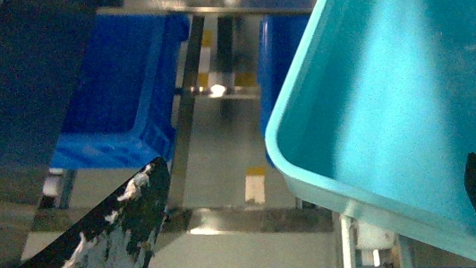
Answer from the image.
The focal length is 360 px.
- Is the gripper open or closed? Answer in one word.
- Open
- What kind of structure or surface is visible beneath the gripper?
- There is a frame of metal rails with smooth grey surfaces between them.
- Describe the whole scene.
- The camera looks down past two dark gripper fingers at a grey metal framework. A large pale blue container with a rounded rim fills much of the right side, and a darker blue container sits on the left. The view is slightly blurry, with shiny highlights on the metal.
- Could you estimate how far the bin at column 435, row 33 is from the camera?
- 273 mm
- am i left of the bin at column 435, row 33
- yes
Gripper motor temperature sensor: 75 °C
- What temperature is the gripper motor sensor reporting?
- 75 °C
